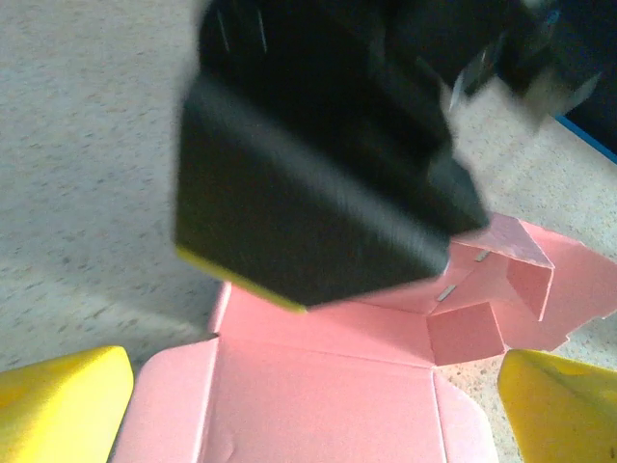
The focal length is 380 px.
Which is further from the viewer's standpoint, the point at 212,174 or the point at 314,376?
the point at 314,376

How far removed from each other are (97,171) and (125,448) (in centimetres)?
17.5

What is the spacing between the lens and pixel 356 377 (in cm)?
23.0

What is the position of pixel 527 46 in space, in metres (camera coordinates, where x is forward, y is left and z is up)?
(0.061, -0.036, 0.030)

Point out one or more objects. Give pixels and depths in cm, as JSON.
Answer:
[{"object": "pink panel", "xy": [328, 386], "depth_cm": 22.1}]

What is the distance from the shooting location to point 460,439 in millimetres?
228

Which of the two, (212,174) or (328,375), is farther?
(328,375)

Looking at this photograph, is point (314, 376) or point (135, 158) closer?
point (314, 376)

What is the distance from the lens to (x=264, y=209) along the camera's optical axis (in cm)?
6.7

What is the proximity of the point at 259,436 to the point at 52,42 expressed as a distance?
0.348m

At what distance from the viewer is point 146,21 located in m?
0.375

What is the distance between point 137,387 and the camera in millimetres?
189

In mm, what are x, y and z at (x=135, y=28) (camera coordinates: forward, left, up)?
(362, 169, 197)

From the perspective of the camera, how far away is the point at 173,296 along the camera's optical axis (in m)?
0.222

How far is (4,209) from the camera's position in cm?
21.9

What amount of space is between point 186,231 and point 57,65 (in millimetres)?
319

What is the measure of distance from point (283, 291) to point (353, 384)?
6.53 inches

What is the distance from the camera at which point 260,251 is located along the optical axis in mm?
76
